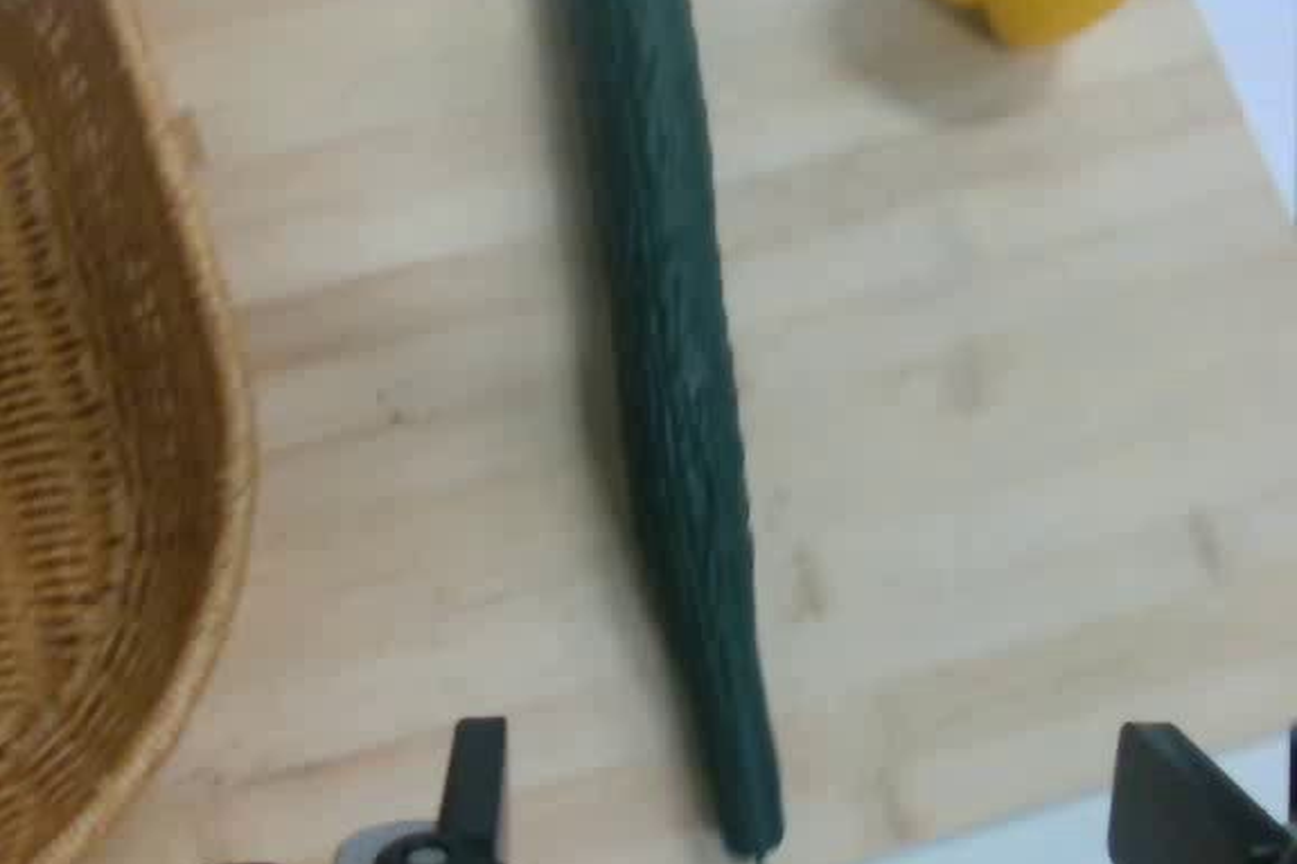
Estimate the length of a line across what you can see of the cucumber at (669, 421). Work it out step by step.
Actual size ≈ 3.6 cm
Endpoints: (622, 428), (738, 412)
Size in the image = √((738 − 622)² + (428 − 412)²) = 117 px
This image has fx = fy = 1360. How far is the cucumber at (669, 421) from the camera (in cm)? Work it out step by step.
Depth = focal length × actual size / size in the image = 1360 × 3.6 / 117 = 41.8 cm
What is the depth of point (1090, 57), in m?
0.464
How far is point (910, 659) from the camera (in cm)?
41.5
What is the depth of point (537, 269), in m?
0.437
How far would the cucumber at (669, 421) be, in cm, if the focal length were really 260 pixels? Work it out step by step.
Depth = focal length × actual size / size in the image = 260 × 3.6 / 117 = 8.0 cm
